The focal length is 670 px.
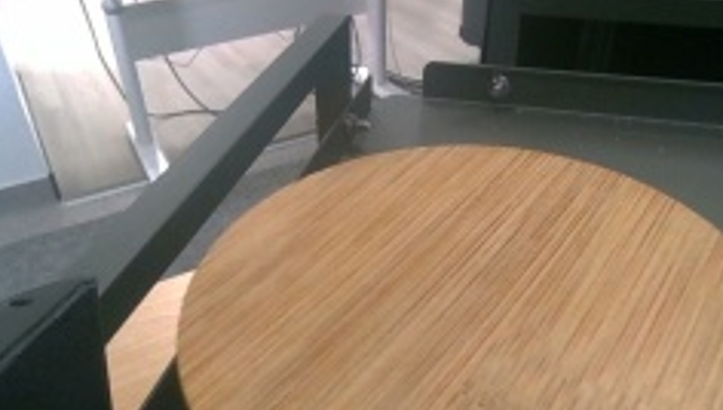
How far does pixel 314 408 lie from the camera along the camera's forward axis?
61 mm

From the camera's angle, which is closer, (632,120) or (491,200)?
(491,200)

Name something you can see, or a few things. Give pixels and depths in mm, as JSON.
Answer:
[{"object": "round bamboo lid", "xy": [488, 356], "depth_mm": 65}]

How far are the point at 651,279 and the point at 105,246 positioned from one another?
10.8 centimetres

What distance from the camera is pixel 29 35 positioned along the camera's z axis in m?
2.695

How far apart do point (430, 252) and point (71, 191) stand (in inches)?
71.13

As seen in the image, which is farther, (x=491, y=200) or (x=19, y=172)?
(x=19, y=172)

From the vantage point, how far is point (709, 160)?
25.7cm

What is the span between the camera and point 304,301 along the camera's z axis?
0.242 feet

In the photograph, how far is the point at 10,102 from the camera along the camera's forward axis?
1.619m

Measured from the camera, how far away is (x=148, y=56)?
1826 millimetres

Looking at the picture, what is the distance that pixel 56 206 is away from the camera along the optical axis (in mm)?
1658

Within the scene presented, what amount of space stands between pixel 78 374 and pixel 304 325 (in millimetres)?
33

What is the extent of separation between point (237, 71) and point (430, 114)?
2.109m

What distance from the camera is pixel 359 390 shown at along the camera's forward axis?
63 mm

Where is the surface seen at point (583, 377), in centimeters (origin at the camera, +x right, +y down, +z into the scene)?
(2.1, 1.7, 6.3)

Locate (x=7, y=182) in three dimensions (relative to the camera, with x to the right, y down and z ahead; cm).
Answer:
(-89.1, -5.6, 166.8)

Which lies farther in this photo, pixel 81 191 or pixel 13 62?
pixel 13 62
